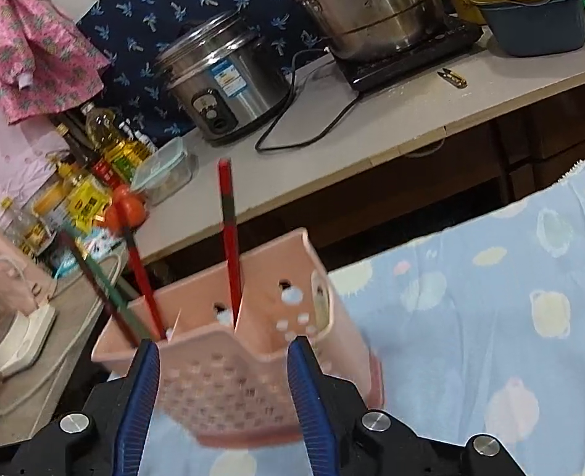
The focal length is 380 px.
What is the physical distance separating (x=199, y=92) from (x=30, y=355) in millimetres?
610

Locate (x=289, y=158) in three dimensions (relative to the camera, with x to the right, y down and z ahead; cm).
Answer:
(-0.2, -13.1, 62.9)

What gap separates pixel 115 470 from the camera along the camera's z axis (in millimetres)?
60

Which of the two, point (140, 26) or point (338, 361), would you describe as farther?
point (140, 26)

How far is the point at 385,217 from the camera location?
0.692 m

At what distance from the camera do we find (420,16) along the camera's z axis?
57.6 centimetres

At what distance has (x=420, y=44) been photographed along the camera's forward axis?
1.973 ft

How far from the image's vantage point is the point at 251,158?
71.3cm

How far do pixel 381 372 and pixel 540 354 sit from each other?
0.436 ft

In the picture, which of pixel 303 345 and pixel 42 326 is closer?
pixel 303 345

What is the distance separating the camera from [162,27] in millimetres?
913

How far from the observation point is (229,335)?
216 millimetres

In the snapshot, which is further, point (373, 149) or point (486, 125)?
point (486, 125)

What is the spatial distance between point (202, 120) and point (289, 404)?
689 millimetres

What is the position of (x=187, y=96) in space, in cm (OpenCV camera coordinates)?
(-21.8, -31.1, 77.3)

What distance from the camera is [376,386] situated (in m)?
0.281

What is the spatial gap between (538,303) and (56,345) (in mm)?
632

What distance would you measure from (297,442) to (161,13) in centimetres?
105.4

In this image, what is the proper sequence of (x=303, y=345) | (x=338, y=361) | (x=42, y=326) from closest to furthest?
(x=303, y=345)
(x=338, y=361)
(x=42, y=326)

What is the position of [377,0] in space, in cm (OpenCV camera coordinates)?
(15.9, -39.3, 54.4)

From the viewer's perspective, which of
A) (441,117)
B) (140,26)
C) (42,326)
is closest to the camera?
(441,117)

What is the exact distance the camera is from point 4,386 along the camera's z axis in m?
0.498

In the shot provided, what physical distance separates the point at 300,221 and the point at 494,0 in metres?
0.517
